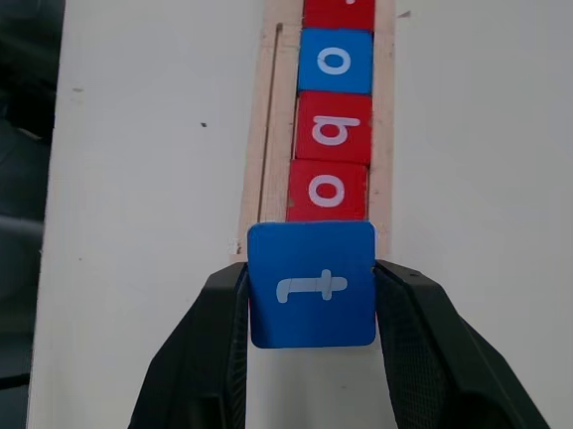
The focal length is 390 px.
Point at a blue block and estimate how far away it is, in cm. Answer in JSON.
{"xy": [311, 278], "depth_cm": 9.6}
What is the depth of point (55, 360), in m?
0.16
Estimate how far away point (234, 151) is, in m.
0.17
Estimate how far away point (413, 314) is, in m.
0.07
